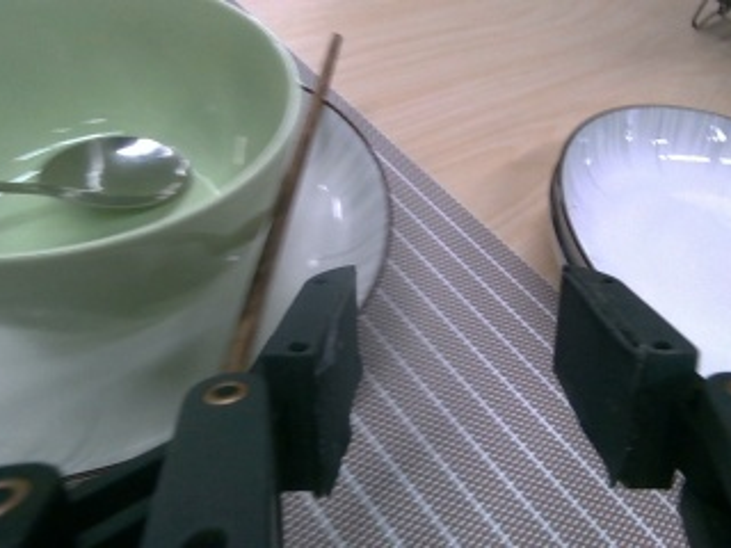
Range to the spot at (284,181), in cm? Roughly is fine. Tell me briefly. The spot at (284,181) appears at a camera distance of 17 cm.
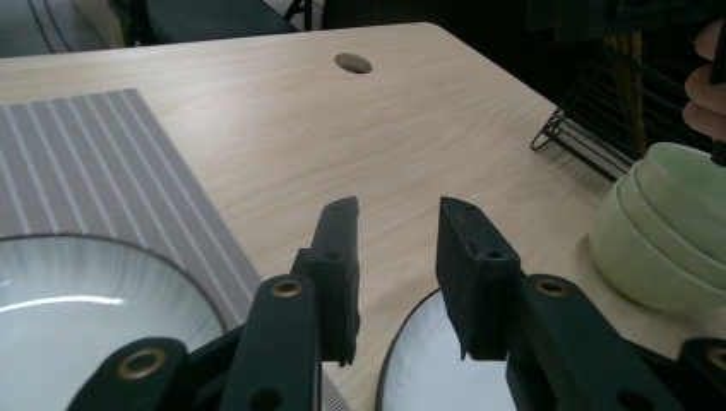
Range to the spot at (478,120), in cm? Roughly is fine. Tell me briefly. The spot at (478,120) appears at a camera distance of 45 cm.
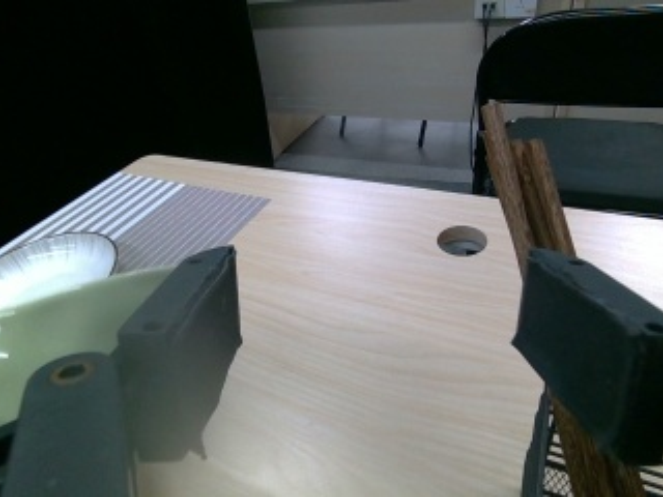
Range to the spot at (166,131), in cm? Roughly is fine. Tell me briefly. The spot at (166,131) appears at a camera distance of 180 cm.
